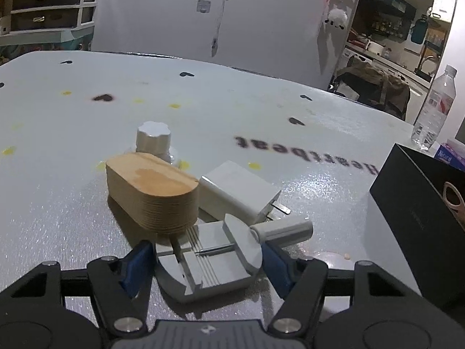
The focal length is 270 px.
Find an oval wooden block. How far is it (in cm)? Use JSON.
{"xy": [154, 194], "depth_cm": 13.5}
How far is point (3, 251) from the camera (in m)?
0.134
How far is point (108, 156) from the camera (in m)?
0.234
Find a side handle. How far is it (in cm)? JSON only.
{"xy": [284, 230], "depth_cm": 15.9}
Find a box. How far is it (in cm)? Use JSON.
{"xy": [424, 223], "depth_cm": 18.3}
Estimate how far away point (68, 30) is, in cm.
75.1
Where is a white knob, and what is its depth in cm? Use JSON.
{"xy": [154, 137], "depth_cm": 21.0}
